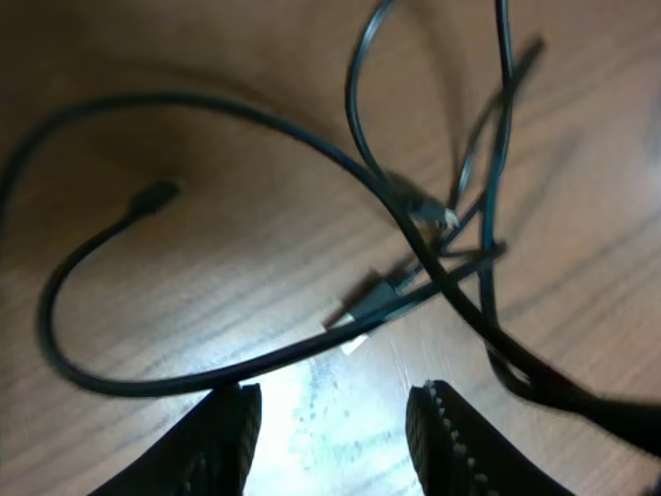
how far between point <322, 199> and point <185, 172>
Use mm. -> 54mm
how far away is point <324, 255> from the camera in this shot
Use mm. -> 186mm
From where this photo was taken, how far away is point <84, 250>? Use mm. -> 160mm
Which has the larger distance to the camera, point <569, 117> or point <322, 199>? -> Point <569, 117>
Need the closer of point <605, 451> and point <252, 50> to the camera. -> Point <252, 50>
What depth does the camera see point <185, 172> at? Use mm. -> 168mm
